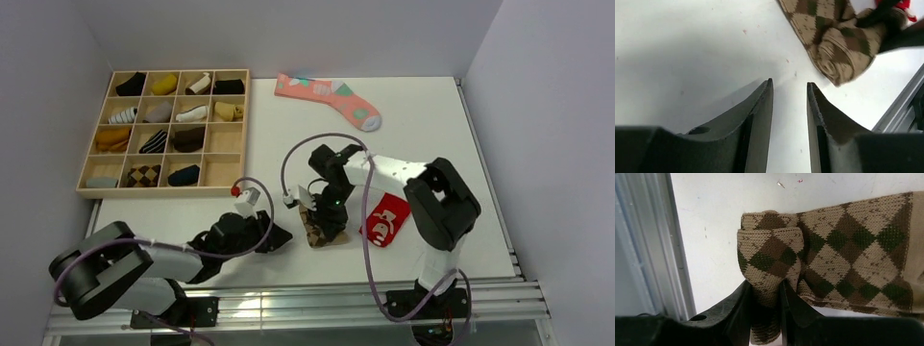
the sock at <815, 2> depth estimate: 20 centimeters
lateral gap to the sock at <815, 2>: right 2 centimeters
